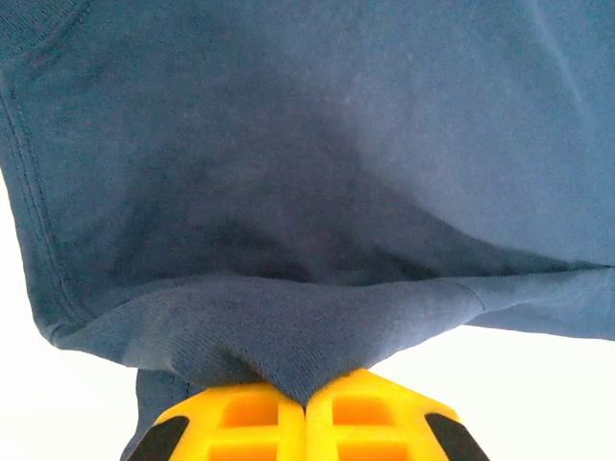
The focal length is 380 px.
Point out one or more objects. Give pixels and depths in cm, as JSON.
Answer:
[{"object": "navy cloth", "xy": [289, 144], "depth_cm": 18.2}]

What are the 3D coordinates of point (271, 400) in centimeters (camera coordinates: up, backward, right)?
(-3.2, -7.1, -0.6)

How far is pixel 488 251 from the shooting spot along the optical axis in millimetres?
249

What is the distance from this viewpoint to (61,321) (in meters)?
0.158

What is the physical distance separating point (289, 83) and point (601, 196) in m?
0.252

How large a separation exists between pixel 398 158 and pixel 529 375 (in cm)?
26.4

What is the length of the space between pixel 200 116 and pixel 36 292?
10.1 cm

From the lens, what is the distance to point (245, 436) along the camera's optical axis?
0.059 meters

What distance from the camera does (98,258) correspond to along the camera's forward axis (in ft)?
0.546

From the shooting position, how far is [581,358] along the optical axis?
0.363 m

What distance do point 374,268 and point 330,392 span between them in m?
0.157

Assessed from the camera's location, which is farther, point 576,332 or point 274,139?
point 576,332

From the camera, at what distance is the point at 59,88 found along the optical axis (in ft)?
0.462

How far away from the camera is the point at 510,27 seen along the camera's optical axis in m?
0.205

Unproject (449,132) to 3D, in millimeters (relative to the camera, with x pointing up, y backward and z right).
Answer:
(57, -214, 84)

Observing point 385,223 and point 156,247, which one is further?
point 385,223

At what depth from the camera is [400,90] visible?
19.3 centimetres

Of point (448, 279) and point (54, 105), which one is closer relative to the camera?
point (54, 105)
